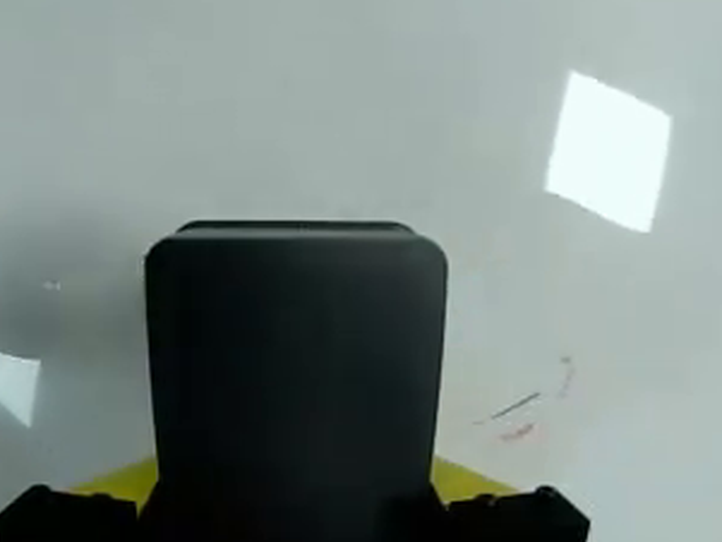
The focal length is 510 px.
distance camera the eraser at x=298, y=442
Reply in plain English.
The eraser at x=298, y=442 is at a depth of 8.1 cm.
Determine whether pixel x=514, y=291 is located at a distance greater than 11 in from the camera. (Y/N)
N
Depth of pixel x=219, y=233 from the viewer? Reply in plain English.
In camera coordinates, pixel x=219, y=233 has a depth of 7.8 cm.
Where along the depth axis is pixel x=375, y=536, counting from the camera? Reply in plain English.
Pixel x=375, y=536 appears at a camera distance of 8.5 cm.
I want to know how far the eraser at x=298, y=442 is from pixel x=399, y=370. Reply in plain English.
Going straight from the eraser at x=298, y=442 to pixel x=399, y=370 covers 2.1 cm.
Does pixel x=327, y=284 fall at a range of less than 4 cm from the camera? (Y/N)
N
